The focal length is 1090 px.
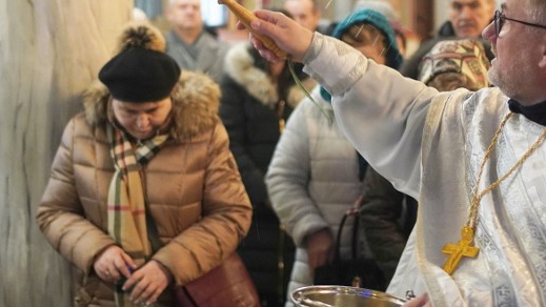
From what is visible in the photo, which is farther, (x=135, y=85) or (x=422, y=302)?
(x=135, y=85)

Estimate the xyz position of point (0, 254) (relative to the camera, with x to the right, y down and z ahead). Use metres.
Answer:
(-0.96, 0.36, 3.87)

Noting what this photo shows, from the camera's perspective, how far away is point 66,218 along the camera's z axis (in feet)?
11.5

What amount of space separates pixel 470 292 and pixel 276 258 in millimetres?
2386

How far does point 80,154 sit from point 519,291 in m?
1.79

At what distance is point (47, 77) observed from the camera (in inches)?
147

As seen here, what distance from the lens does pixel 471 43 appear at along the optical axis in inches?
137

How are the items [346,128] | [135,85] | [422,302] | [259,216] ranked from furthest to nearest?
[259,216] → [135,85] → [346,128] → [422,302]

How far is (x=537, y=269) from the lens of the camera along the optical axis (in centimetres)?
218

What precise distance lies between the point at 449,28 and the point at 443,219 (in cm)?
259

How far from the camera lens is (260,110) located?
4.63m

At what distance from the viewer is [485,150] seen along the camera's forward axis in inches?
94.7

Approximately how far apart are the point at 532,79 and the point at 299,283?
1.94m

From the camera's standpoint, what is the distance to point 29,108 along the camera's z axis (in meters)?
3.76

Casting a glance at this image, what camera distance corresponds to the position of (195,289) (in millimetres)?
3434

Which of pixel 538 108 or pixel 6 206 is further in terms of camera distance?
pixel 6 206

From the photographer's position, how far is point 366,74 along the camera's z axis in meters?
2.47

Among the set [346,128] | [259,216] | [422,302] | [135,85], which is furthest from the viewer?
[259,216]

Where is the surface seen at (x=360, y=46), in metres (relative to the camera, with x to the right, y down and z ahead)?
(0.28, -0.35, 3.51)

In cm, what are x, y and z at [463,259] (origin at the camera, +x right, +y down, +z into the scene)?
(41, 23, 233)

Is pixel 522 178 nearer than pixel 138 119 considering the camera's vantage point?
Yes

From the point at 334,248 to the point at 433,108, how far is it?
1.52m

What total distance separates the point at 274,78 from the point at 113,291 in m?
1.48
